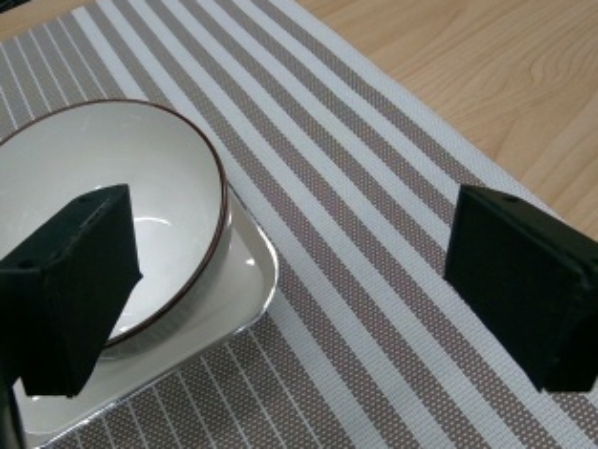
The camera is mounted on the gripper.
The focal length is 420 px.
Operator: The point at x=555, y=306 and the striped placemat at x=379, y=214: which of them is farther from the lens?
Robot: the striped placemat at x=379, y=214
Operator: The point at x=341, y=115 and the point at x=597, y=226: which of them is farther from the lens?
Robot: the point at x=341, y=115
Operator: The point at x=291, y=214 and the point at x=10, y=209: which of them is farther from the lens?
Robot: the point at x=291, y=214
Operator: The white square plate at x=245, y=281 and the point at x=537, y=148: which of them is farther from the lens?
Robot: the point at x=537, y=148
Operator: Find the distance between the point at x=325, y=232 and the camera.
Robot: 22.4 cm
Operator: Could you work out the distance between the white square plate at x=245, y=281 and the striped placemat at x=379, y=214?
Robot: 8.1 cm
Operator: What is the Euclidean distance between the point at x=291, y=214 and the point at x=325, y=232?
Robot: 2.2 cm
